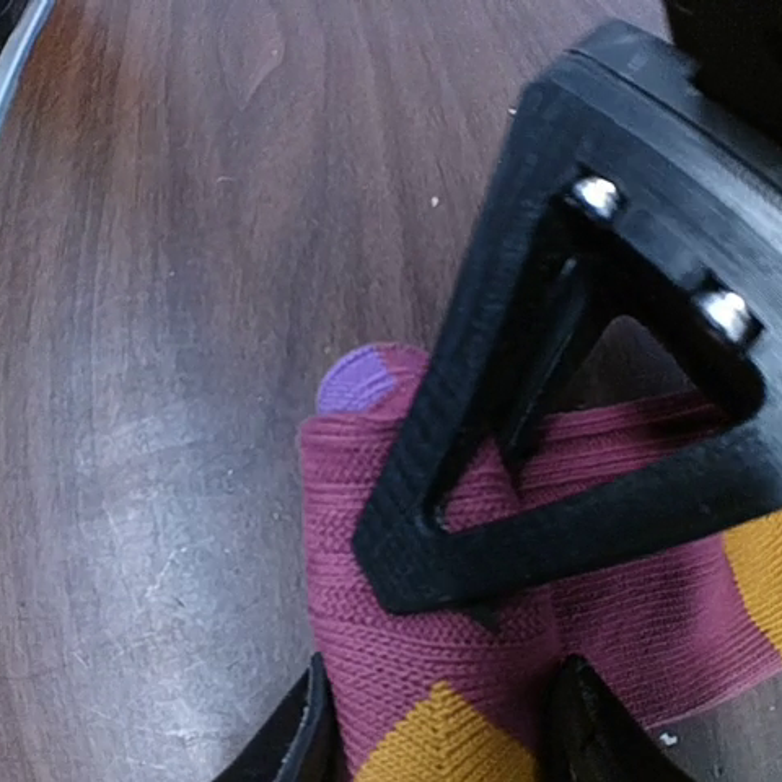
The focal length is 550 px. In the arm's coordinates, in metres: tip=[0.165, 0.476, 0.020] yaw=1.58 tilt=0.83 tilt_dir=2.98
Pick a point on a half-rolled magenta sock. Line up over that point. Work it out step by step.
Half-rolled magenta sock: at (683, 628)
Where the gripper would land: (448, 683)
Gap right in the image ≈ 0.052 m
Gap up in the image ≈ 0.007 m
Image right, in the arm's axes = (cos(yaw), sin(yaw)) = (cos(1.58), sin(1.58)) = (-0.009, 1.000)
Image up, in the arm's axes = (-sin(yaw), cos(yaw)) = (-1.000, -0.009)
Move = gap right * image right + gap up * image up = 0.052 * (-0.009, 1.000) + 0.007 * (-1.000, -0.009) = (-0.007, 0.052) m
Target = tip + move = (0.165, 0.476) + (-0.007, 0.052) = (0.158, 0.528) m
Distance to move = sqrt((-0.007)^2 + 0.052^2) = 0.052 m
Lined up before the move (within 0.02 m)? 0.052 >= 0.02, so no
